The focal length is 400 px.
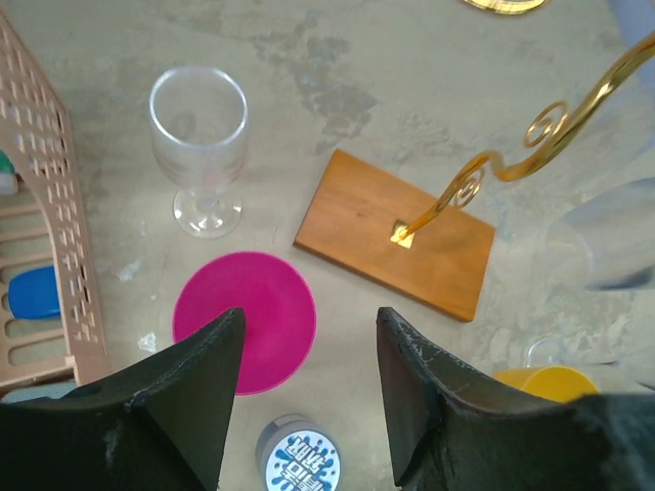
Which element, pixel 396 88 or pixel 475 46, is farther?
pixel 475 46

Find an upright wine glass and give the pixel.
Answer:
(200, 128)

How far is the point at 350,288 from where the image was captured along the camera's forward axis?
42.6 cm

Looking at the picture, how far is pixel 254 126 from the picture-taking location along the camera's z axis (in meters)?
0.446

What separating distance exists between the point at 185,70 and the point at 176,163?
0.058 m

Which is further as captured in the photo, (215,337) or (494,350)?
(494,350)

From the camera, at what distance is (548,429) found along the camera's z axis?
0.040m

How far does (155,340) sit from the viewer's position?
1.194 feet

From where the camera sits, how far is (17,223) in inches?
14.02

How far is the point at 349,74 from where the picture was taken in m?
0.500

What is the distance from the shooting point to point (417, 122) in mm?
507

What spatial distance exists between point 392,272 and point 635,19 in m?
0.677

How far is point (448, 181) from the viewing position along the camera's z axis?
0.496m

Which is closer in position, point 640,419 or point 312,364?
point 640,419

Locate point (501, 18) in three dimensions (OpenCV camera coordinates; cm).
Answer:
(25.9, -35.2, 60.2)

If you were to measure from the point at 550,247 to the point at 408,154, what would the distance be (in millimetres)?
220

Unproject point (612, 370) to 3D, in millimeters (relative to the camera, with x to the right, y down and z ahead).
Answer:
(345, 150, 485)

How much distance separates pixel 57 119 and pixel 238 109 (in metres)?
0.221
